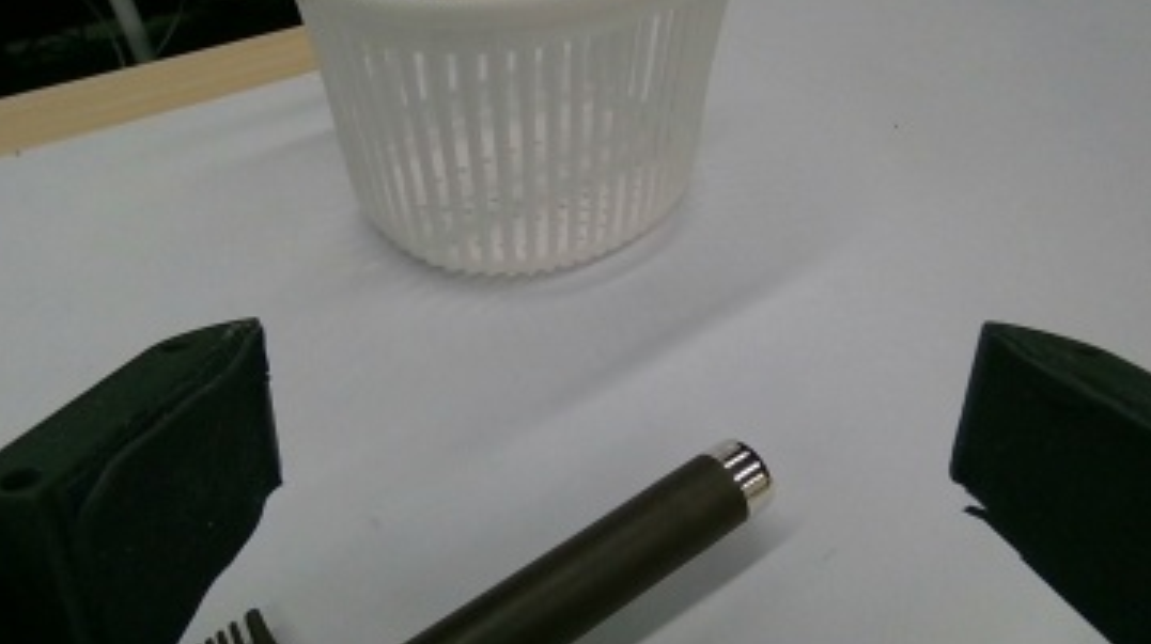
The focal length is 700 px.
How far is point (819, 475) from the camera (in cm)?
18.0
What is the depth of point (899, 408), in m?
0.20
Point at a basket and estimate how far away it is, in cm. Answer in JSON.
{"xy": [514, 65], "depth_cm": 16.7}
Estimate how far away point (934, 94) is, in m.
0.32
